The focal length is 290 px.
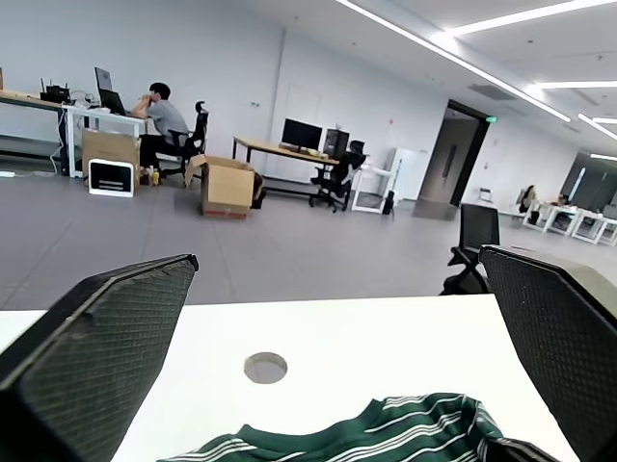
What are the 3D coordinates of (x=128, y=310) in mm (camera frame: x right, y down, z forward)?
(-43, 14, 66)

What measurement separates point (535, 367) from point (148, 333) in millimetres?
97

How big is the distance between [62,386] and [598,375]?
0.314 feet

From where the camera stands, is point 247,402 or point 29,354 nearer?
point 29,354

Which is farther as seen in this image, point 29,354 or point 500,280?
point 500,280

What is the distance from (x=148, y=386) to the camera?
0.249ft

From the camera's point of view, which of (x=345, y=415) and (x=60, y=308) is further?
(x=345, y=415)

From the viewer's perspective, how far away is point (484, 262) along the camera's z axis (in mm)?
95

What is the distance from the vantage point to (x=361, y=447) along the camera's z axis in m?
0.297

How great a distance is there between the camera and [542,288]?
0.070 m

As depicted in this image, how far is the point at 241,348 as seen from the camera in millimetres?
412

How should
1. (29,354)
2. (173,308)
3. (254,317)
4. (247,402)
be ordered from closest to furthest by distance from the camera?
(29,354) < (173,308) < (247,402) < (254,317)

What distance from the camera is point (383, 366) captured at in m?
0.445

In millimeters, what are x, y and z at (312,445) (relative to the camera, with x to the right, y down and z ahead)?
(-7, 201, 296)

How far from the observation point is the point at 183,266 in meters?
0.092

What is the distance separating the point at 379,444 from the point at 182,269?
0.308 metres

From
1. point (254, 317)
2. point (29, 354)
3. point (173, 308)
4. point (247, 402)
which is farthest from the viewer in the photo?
point (254, 317)

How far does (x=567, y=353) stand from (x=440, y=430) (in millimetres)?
324

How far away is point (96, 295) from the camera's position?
59mm

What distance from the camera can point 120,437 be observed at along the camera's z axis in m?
0.065

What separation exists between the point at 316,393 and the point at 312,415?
34 millimetres

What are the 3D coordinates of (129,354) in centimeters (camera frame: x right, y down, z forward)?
(-4.3, 2.4, 6.6)

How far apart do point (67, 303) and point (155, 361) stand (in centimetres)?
2.8
